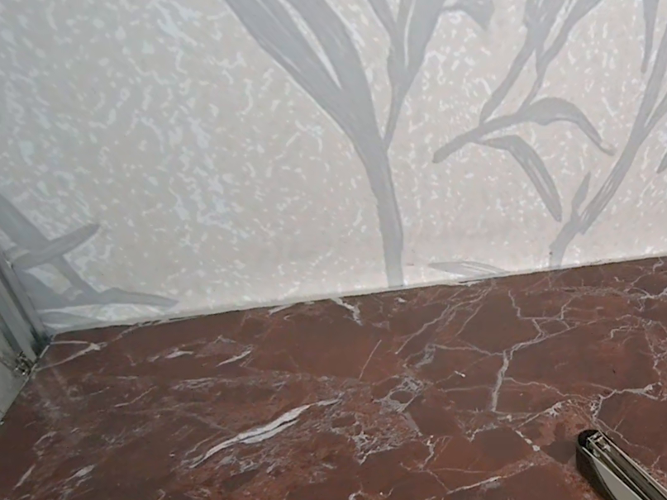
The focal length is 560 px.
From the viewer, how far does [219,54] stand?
605 mm

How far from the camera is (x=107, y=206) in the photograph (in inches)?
26.38

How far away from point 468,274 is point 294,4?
0.317 metres

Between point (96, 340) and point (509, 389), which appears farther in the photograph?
point (96, 340)

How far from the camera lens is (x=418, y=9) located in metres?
0.577

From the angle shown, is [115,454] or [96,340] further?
[96,340]

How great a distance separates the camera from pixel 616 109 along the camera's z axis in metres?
0.600

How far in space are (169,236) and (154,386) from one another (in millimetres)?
166

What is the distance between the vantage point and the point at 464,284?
63.7 cm

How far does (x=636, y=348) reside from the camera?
48.7 centimetres

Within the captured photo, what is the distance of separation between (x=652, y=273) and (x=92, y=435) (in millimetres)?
583

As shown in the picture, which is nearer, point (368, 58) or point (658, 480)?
point (658, 480)

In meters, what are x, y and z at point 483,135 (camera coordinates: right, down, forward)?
(0.168, -0.119, 0.621)

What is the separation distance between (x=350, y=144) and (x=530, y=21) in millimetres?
220

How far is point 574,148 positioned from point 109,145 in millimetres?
474

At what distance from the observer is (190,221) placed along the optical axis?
674mm

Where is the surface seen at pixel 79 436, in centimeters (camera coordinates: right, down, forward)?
(-20.0, 15.0, 53.6)

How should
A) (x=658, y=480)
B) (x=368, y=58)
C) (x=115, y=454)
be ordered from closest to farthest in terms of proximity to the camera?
(x=658, y=480), (x=115, y=454), (x=368, y=58)

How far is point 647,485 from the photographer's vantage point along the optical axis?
1.090 feet

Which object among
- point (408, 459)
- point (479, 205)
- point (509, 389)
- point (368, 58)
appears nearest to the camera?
point (408, 459)

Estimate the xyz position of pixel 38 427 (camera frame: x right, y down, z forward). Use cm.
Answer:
(-23.6, 14.7, 55.8)

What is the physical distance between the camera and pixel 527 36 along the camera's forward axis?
0.578 meters

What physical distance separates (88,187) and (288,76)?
0.725 feet
